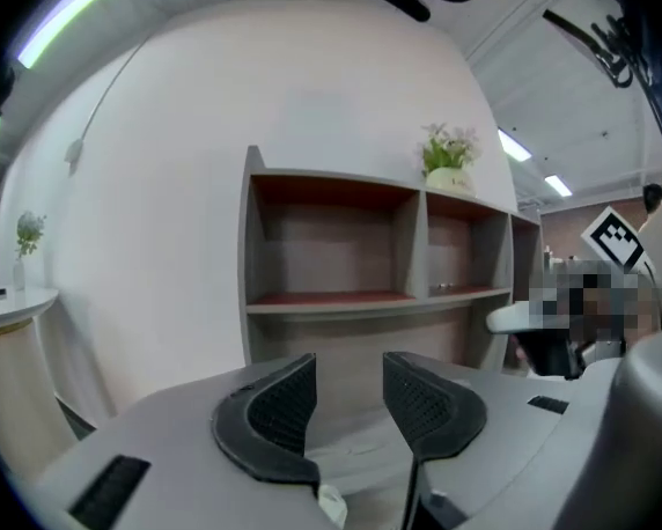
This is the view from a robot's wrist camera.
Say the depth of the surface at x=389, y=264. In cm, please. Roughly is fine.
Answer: 42
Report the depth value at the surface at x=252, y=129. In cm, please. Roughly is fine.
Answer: 38
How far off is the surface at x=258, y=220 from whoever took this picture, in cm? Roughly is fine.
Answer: 32
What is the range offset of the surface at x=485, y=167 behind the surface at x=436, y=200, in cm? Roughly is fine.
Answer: 15
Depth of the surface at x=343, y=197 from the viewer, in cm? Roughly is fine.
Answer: 35
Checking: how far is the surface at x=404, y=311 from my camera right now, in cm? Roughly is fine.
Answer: 42
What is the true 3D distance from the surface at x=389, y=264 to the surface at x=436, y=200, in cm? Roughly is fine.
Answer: 19
